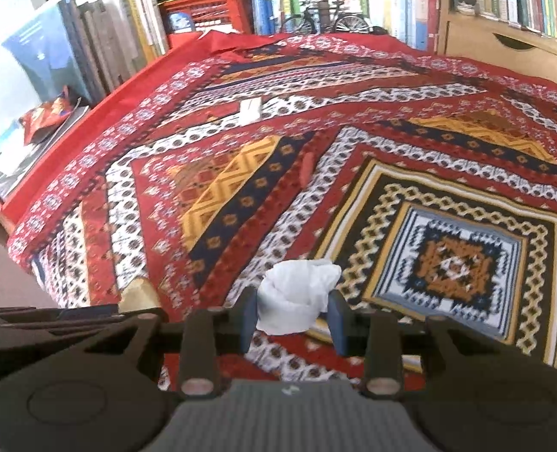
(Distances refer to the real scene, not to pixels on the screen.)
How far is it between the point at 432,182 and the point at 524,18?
16.78 inches

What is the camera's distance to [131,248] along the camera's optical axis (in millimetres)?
306

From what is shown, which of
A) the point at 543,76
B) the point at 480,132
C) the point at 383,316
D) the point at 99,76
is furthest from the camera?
the point at 99,76

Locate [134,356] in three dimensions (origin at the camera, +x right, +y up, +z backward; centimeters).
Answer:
(-3.5, -3.1, -6.6)

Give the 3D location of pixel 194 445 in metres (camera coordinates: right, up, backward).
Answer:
(-0.014, -0.036, -0.042)

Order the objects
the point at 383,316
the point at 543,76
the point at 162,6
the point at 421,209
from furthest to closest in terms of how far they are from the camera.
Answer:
the point at 162,6
the point at 543,76
the point at 421,209
the point at 383,316

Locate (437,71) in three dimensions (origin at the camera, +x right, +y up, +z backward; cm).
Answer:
(25.5, 25.0, -42.4)

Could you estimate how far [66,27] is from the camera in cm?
37.1

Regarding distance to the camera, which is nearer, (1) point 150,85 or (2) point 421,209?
(2) point 421,209

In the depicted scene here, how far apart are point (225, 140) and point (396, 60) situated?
32.1 cm

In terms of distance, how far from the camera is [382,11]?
0.477 m

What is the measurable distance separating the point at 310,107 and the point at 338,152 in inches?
3.74

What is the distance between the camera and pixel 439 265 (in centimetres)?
24.0

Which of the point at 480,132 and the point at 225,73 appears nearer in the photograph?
the point at 480,132

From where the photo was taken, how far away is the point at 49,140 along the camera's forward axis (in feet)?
1.366

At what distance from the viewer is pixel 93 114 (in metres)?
0.440

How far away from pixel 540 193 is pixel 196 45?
0.626 metres

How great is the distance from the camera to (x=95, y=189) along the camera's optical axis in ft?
1.234

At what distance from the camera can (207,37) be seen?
544 millimetres

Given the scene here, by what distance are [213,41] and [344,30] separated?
0.822 ft

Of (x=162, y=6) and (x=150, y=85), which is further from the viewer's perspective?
(x=162, y=6)

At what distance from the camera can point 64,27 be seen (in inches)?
14.43

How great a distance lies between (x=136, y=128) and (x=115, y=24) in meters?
0.292
